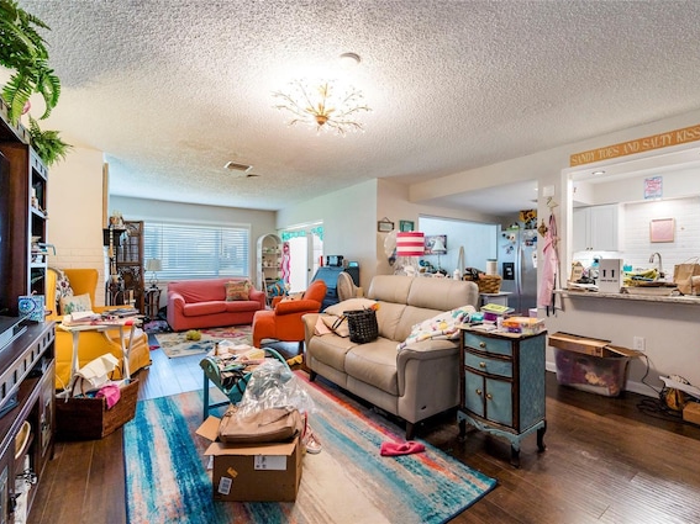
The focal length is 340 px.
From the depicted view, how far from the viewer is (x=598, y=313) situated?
3.28 metres

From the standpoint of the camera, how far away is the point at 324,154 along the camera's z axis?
13.0 feet

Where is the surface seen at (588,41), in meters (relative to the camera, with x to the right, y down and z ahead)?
(1.33, -1.23, 1.87)

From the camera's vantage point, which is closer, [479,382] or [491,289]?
[479,382]

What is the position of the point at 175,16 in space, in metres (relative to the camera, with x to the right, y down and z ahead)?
(-0.88, -1.24, 1.74)

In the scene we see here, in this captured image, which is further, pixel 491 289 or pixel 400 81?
pixel 491 289

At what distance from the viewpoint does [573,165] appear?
3.47m

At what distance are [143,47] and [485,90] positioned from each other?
2.22 meters

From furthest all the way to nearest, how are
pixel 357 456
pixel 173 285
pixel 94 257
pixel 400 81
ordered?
pixel 173 285 > pixel 94 257 > pixel 400 81 > pixel 357 456

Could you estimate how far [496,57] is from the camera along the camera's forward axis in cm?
204

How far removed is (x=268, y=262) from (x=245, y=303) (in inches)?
82.2

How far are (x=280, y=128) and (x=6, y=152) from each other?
74.3 inches

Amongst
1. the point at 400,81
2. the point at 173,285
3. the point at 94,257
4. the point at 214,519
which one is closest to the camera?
the point at 214,519

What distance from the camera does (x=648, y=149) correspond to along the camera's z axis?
2.96m

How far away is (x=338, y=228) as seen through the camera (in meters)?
5.84

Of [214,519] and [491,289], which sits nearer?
[214,519]

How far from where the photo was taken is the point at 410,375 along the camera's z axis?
7.04 ft

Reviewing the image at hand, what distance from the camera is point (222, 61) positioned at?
2118mm

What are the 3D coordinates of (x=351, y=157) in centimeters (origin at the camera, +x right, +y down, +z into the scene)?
(2, -124, 404)

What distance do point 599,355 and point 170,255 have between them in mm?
7225

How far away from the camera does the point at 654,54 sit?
6.50 ft

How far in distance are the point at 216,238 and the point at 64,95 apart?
16.7 ft

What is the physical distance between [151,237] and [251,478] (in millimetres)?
6483
